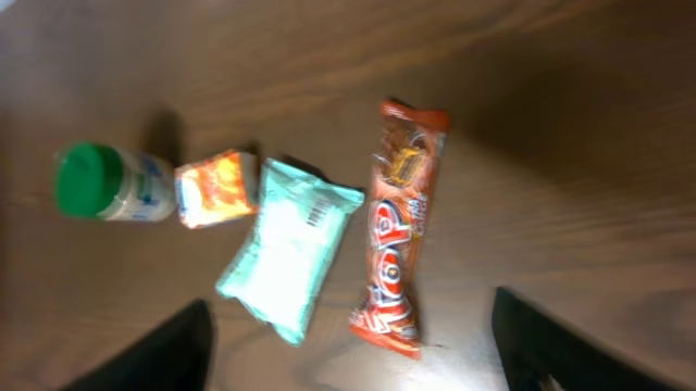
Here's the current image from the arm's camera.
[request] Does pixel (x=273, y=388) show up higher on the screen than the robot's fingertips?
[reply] no
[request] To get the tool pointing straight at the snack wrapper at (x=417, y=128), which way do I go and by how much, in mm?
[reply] 51 to the right, then 8 up
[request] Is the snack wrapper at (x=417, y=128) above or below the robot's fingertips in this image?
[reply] above
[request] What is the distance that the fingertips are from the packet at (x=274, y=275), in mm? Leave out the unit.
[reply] 184
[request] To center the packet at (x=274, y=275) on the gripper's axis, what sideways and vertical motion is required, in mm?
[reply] 54 to the left, then 97 down
